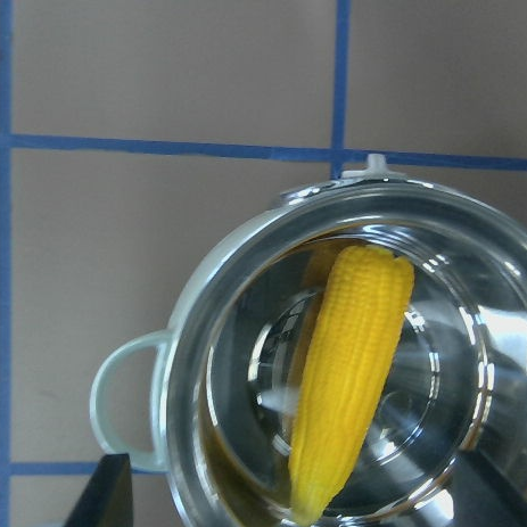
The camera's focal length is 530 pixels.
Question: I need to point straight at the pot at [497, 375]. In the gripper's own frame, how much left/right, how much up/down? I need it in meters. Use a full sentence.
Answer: The alignment correction needed for the pot at [497, 375] in the tool frame is 0.151m to the right and 0.027m down.

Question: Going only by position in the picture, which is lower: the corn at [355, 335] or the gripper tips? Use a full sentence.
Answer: The gripper tips are lower in the picture.

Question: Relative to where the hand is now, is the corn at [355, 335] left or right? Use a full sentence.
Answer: In the photo, the corn at [355, 335] is found to the right of the gripper.

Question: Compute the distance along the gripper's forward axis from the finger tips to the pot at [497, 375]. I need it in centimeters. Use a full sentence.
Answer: Measured along the approach axis, the fingertips are short of the pot at [497, 375] by 18.0cm.

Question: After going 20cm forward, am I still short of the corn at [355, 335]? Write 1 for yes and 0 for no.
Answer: 0

